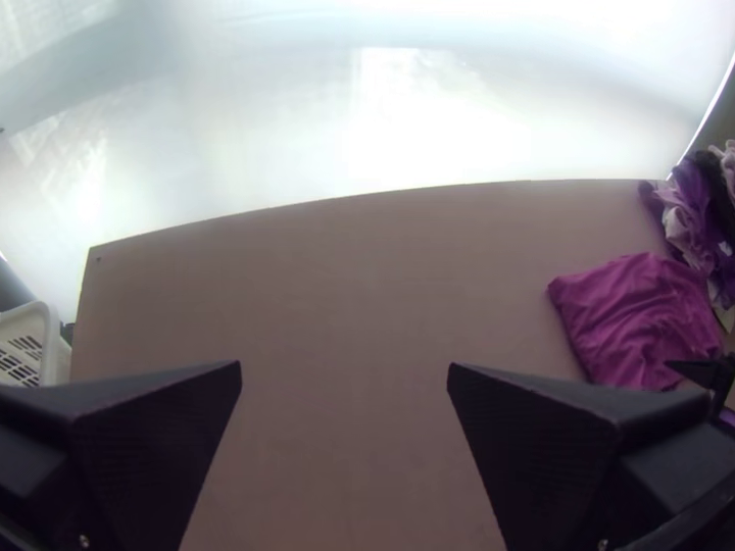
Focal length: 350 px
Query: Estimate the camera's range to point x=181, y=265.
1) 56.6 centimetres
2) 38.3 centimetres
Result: 2) 38.3 centimetres
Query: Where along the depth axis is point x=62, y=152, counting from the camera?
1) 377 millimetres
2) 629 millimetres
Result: 1) 377 millimetres
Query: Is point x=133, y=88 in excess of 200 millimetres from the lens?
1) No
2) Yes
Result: 2) Yes
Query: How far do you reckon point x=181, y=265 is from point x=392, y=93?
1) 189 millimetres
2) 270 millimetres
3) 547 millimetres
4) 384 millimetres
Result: 4) 384 millimetres
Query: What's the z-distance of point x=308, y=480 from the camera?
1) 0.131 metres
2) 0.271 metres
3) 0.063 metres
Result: 2) 0.271 metres
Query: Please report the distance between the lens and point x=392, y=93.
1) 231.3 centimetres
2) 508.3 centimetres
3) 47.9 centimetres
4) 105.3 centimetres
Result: 3) 47.9 centimetres
